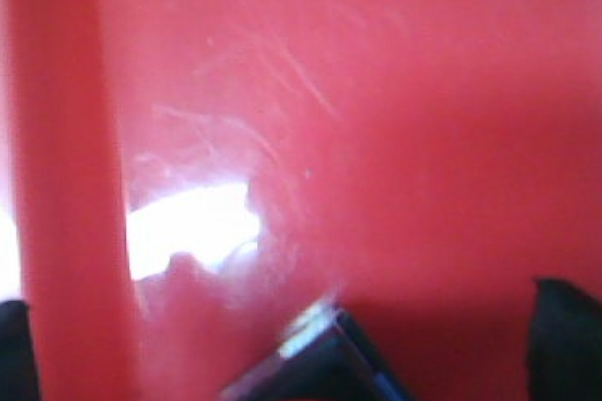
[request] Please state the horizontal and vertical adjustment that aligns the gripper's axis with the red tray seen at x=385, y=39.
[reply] Right by 22 mm, up by 28 mm
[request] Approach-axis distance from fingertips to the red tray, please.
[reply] 79 mm
